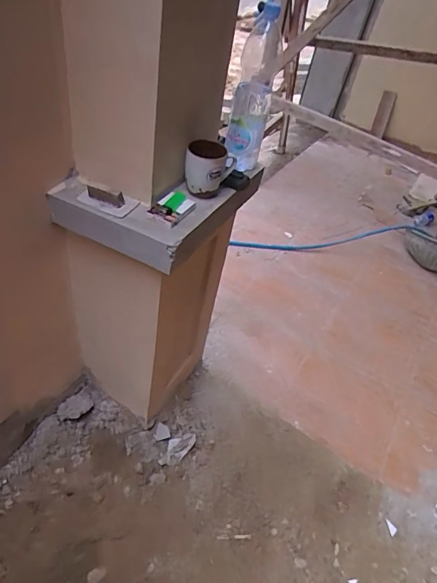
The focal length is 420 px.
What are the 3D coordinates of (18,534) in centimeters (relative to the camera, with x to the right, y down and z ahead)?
(-49.7, 60.1, 103.9)

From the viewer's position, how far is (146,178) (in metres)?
1.06

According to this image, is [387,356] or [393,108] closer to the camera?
[387,356]

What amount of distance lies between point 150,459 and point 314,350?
2.447ft

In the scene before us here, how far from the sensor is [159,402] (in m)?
1.34

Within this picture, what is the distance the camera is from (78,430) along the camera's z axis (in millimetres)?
1257

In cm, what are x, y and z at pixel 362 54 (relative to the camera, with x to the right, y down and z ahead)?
(78.5, -129.6, 227.6)

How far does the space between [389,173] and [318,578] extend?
2193 millimetres

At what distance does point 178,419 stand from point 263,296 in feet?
2.23

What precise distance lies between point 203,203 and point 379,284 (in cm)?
127.4

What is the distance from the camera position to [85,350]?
1127 mm

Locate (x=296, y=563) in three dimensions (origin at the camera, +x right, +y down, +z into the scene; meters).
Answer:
(0.215, 0.746, 1.163)

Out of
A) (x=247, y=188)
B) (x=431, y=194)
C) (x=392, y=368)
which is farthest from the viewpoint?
(x=431, y=194)

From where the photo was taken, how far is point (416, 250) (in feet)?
6.41

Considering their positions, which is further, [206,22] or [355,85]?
[355,85]

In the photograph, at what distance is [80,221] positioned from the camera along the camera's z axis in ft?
2.71

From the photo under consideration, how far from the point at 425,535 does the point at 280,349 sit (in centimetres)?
71.7

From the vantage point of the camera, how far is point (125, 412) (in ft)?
4.19

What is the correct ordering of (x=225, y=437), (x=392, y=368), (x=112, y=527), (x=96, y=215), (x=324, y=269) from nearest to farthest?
1. (x=96, y=215)
2. (x=112, y=527)
3. (x=225, y=437)
4. (x=392, y=368)
5. (x=324, y=269)

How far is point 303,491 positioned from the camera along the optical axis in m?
1.27

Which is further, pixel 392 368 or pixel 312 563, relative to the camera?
pixel 392 368

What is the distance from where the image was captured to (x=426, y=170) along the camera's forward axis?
1906 mm

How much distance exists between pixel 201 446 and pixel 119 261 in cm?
71.3
